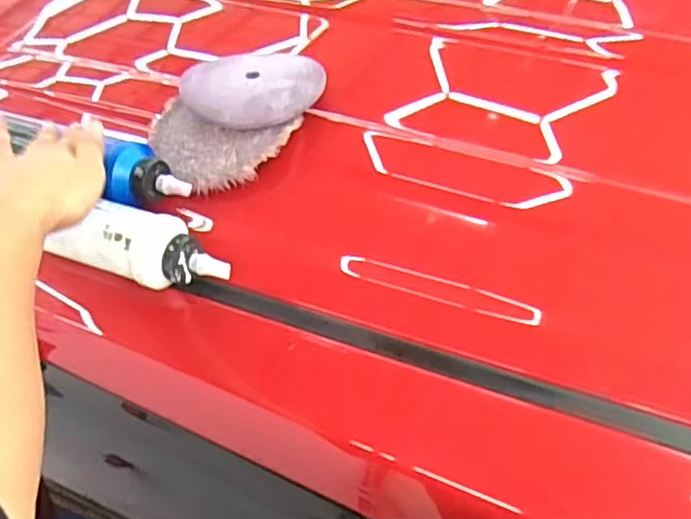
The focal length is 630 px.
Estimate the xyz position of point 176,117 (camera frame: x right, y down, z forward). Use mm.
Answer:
(-175, -147, 656)

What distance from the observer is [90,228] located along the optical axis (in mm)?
529

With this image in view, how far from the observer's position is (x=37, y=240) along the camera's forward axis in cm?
41.3

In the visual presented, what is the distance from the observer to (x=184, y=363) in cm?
63.0

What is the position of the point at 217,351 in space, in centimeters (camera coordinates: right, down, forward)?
(-13.0, 9.3, 64.3)

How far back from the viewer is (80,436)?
0.777m

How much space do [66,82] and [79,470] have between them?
5.149 feet

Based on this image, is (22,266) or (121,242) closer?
(22,266)

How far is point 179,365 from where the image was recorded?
2.066ft

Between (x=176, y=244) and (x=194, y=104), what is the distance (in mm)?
179

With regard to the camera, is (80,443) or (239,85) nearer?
(239,85)

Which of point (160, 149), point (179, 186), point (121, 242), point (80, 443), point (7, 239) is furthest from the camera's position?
point (80, 443)

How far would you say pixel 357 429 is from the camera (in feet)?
2.293

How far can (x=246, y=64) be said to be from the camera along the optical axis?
666 mm

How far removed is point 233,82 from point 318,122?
94 millimetres

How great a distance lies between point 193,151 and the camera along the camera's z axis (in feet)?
2.035

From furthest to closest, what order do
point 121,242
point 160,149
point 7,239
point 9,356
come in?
point 160,149, point 121,242, point 7,239, point 9,356

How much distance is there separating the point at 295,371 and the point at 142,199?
0.234 meters

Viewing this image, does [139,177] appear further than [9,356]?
Yes

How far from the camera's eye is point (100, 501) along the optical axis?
0.787 meters

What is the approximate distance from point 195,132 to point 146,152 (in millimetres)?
55

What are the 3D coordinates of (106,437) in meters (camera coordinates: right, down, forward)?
(-0.293, 0.218, 0.779)

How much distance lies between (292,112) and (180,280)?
0.202 metres
